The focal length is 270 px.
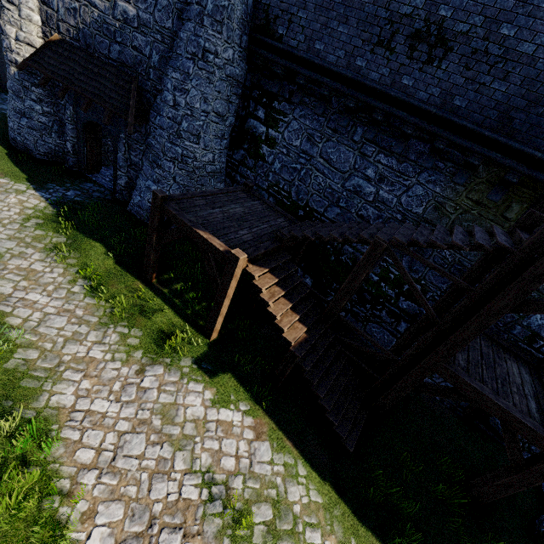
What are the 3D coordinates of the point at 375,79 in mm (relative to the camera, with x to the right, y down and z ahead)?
(3003, -5599, 7910)

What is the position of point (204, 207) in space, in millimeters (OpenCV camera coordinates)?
(-2011, -1910, 8094)

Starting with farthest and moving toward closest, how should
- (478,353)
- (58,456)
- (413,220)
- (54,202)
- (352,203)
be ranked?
(54,202) > (352,203) > (413,220) > (478,353) > (58,456)

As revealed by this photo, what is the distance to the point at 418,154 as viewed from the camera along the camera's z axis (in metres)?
8.32

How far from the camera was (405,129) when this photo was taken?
801 centimetres

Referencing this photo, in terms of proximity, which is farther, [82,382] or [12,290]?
[12,290]

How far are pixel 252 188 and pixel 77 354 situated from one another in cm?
757

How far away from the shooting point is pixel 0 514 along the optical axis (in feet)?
13.0

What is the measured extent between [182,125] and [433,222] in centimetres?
909

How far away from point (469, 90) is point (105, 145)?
52.4 feet

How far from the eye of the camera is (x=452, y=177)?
26.3ft

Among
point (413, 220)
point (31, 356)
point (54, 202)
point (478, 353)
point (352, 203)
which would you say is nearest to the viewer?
point (31, 356)

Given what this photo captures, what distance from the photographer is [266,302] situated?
6793 millimetres

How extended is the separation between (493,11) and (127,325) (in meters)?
12.0

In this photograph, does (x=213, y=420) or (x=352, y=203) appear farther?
(x=352, y=203)

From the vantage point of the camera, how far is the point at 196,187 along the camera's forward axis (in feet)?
36.1

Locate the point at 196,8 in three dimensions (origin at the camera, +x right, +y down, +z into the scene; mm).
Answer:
(-2288, -8002, 8273)

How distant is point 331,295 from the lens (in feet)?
38.1

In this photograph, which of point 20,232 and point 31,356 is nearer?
point 31,356

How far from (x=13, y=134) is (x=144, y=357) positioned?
14139 mm

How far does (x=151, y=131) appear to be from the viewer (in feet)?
34.7

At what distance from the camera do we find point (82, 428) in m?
5.50

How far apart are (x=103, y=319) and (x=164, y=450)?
4064 mm
